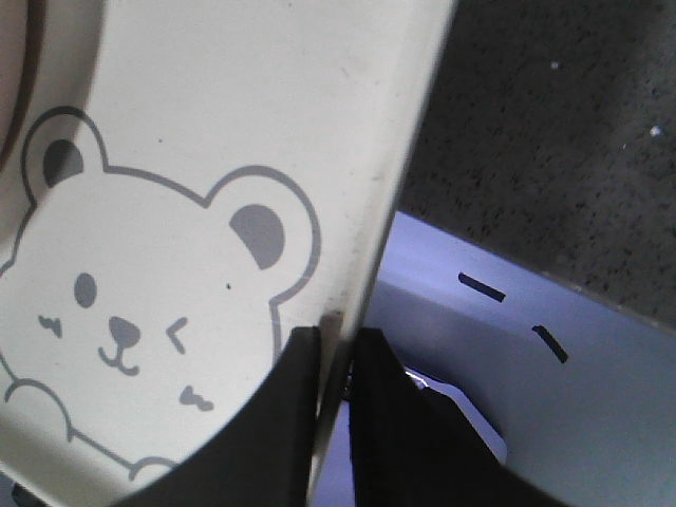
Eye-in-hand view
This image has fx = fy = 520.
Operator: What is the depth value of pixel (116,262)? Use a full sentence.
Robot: Pixel (116,262) lies at roughly 6.0 in from the camera.
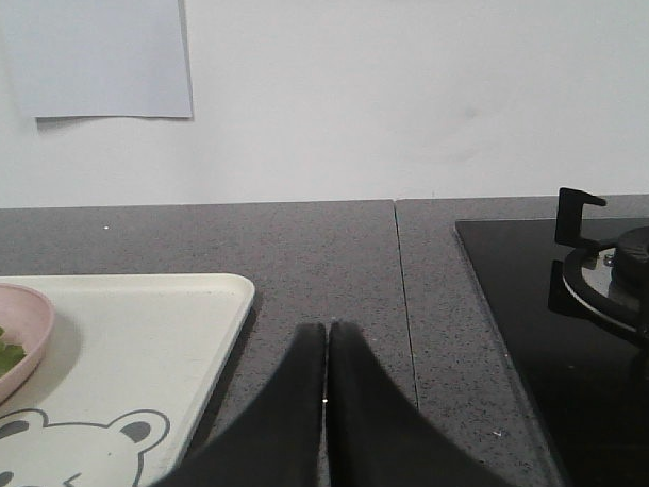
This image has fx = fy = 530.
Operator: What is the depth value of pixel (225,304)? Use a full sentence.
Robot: Pixel (225,304) lies at roughly 16.1 in from the camera.
